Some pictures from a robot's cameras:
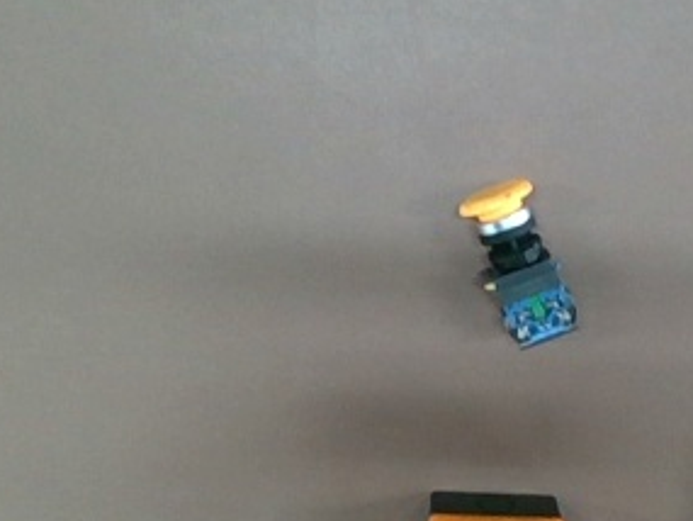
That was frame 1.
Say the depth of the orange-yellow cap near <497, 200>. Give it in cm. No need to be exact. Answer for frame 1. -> approx. 46 centimeters
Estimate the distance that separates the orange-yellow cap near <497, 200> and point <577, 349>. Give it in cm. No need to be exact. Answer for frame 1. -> approx. 10 centimeters
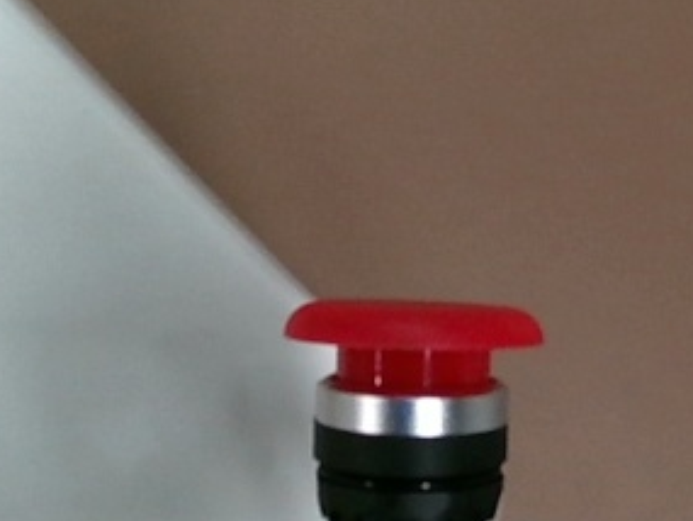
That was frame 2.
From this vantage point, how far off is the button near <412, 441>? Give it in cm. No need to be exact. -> approx. 13 centimeters
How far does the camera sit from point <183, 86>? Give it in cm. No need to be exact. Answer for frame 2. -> approx. 49 centimeters
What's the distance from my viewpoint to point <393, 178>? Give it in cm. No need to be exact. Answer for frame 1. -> approx. 49 centimeters
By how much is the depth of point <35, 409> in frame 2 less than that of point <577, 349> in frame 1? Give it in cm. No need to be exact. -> 18 centimeters
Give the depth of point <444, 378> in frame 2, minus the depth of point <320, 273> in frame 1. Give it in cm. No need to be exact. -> -37 centimeters
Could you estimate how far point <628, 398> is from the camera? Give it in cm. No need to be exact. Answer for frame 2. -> approx. 45 centimeters
